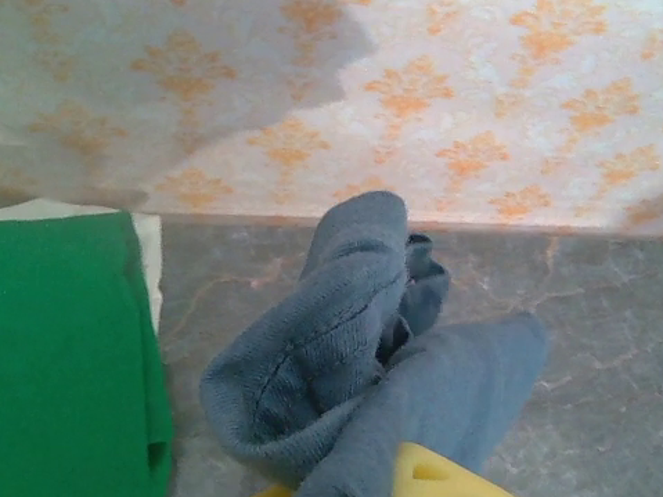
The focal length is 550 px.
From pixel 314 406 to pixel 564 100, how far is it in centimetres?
35.3

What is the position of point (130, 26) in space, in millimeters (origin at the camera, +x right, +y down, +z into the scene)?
(-108, -119, 305)

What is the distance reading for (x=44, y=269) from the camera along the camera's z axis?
35.2cm

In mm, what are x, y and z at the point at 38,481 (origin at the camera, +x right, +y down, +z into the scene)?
(-165, 131, 303)

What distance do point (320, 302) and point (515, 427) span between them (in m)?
0.40

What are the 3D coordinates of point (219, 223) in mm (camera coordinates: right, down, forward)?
(-95, -21, 469)

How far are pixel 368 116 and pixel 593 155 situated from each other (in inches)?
7.63

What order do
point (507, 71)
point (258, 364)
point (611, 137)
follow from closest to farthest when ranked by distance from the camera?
point (258, 364)
point (507, 71)
point (611, 137)

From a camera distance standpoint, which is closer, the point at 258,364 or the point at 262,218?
the point at 258,364

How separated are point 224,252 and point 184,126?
11.8cm

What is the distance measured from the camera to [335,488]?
66 millimetres

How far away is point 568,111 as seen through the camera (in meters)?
0.39

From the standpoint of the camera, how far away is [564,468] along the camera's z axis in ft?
1.38

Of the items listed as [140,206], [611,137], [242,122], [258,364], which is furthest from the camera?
[140,206]

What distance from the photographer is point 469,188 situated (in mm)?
467

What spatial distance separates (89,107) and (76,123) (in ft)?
0.07

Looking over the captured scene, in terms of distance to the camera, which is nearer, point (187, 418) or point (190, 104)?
point (190, 104)

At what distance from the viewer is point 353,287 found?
93 millimetres

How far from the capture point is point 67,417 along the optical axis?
32.0 centimetres

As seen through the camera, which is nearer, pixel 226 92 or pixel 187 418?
pixel 226 92

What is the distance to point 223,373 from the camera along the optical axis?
0.273 ft

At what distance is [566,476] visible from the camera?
417 millimetres

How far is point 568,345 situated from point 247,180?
313 mm
